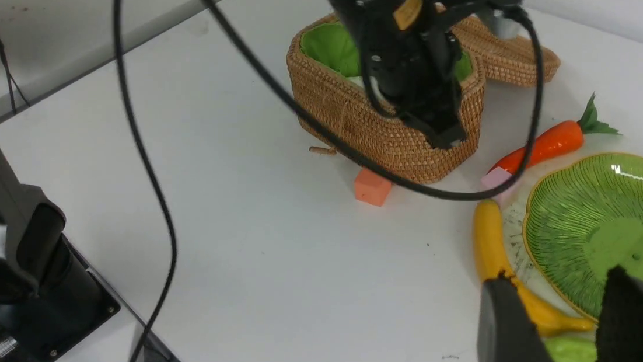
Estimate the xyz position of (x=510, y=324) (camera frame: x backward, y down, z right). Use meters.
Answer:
(-0.089, 0.025, 0.032)

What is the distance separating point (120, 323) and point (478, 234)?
1.365 feet

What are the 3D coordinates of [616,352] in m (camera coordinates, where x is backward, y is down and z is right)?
(-0.099, 0.033, 0.057)

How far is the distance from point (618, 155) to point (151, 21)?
935 millimetres

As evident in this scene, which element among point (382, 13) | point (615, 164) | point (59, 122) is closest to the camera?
point (382, 13)

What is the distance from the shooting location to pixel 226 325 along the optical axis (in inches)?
23.18

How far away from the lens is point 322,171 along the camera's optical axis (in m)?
0.73

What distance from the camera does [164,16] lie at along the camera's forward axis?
1.16 metres

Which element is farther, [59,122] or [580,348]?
[59,122]

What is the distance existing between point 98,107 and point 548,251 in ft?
2.48

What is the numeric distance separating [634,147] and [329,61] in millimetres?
429

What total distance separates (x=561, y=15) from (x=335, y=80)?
49.7cm

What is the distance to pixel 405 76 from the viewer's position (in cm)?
38.9

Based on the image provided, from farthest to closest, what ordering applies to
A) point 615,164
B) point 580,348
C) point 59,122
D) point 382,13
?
point 59,122
point 615,164
point 580,348
point 382,13

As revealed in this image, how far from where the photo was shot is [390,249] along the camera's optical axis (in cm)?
62.2

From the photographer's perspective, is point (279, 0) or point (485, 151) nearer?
point (485, 151)

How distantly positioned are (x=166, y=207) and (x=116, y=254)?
8.7 cm

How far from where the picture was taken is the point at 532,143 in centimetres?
66.5

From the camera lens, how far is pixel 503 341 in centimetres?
8.5

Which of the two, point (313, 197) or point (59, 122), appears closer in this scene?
point (313, 197)

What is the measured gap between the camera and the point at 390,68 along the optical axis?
0.39 m

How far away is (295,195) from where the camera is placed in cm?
71.0

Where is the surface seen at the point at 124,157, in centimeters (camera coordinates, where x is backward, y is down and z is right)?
(-82.3, -3.5, -29.7)
